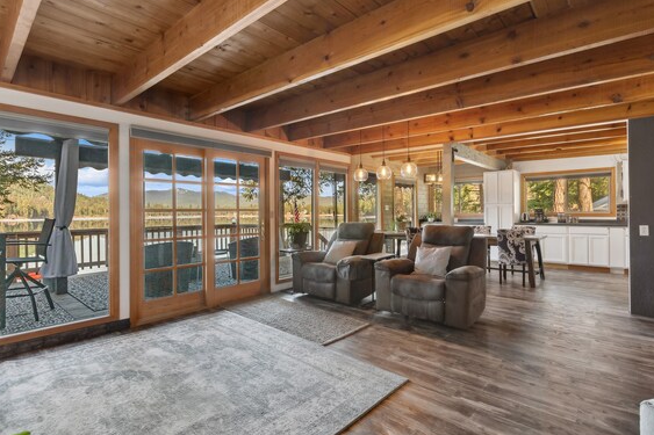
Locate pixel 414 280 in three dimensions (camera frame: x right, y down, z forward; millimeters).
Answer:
(912, 658, 3759)

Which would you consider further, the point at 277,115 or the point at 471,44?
the point at 277,115

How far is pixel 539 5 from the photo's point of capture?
2.28 metres

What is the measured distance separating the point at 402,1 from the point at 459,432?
2.53 meters

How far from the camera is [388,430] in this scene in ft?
6.53

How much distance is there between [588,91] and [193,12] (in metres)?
3.84

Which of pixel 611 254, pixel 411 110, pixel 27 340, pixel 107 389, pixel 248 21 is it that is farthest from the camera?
pixel 611 254

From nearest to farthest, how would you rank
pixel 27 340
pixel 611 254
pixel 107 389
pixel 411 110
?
pixel 107 389
pixel 27 340
pixel 411 110
pixel 611 254

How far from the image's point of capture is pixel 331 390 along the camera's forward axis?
2384 mm

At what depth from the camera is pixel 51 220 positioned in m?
4.15

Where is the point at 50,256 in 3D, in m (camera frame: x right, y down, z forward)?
(-3.47, 0.49, 4.31)

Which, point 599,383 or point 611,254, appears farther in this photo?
point 611,254

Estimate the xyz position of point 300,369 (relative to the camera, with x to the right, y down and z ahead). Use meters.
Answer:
(-0.21, 1.15, 2.68)

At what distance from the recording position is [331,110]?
3785 mm

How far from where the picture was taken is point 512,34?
100 inches

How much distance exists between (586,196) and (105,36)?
870cm

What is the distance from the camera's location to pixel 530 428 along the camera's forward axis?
2010 mm

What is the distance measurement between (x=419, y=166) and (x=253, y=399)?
26.7ft

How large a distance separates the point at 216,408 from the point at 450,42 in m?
3.13

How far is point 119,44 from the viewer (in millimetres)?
2764

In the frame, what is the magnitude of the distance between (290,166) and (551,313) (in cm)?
391

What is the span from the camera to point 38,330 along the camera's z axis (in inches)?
122

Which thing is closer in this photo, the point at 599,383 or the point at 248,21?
the point at 248,21
